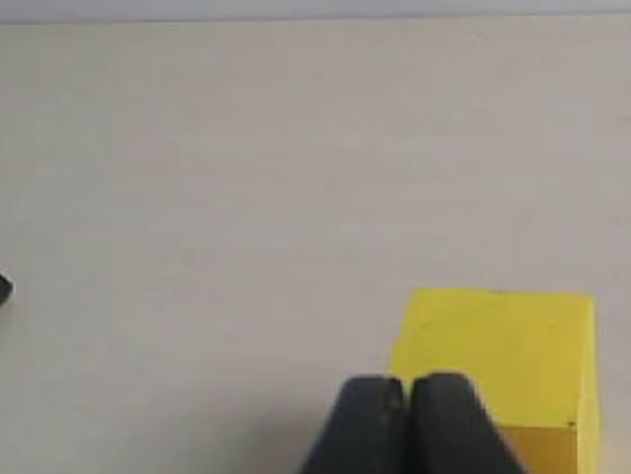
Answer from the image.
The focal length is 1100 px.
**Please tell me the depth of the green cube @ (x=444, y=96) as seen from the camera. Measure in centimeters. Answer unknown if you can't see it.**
unknown

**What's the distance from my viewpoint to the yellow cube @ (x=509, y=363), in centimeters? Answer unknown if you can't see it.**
31.0 centimetres

